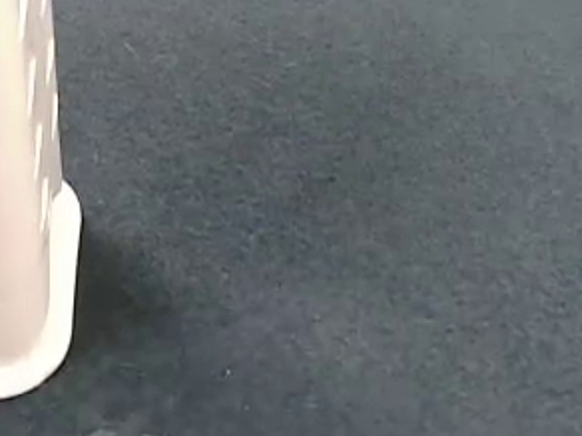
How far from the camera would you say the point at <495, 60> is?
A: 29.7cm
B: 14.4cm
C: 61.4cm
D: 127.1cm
A
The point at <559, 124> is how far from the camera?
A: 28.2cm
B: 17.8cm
A
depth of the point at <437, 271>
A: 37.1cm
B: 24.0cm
B
